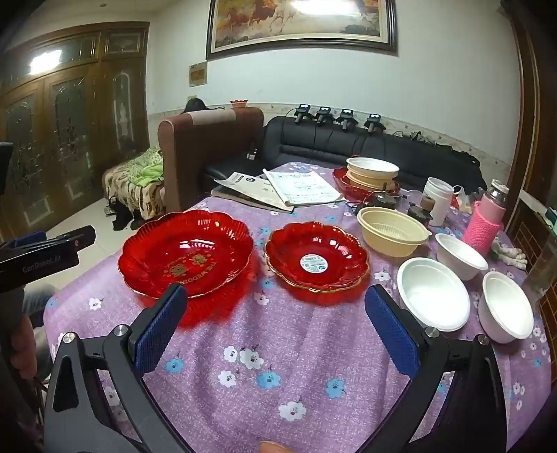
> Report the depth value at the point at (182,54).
181.3 centimetres.
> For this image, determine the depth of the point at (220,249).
34.8 centimetres.
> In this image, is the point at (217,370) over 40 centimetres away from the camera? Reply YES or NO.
NO.
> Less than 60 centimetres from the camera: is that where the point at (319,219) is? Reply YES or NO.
YES.
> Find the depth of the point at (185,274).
29.8 centimetres.
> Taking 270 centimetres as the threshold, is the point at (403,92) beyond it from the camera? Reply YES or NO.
NO.
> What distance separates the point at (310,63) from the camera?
138.4 centimetres.
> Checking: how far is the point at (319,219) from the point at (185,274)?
29.2 centimetres.
